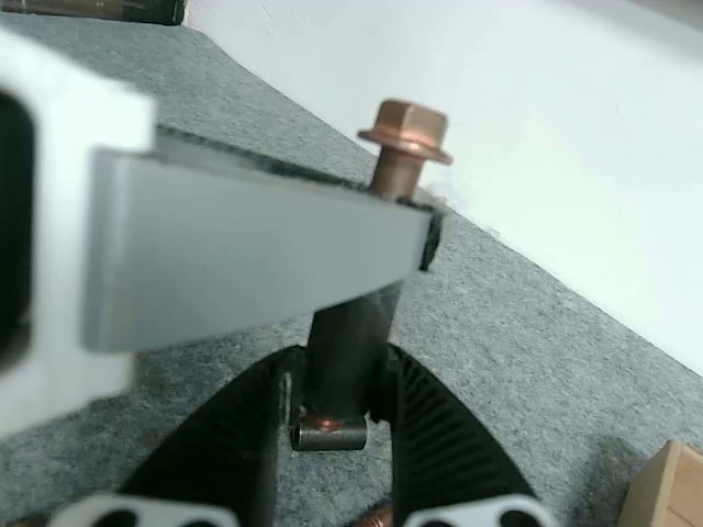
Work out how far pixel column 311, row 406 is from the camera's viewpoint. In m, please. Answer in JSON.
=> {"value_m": 0.120}
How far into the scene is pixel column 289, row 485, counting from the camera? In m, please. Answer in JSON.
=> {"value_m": 0.224}
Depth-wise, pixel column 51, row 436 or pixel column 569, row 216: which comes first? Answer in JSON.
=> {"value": "pixel column 51, row 436"}
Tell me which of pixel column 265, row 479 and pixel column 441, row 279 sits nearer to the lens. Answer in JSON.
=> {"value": "pixel column 265, row 479"}
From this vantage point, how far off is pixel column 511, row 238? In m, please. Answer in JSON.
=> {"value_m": 0.494}
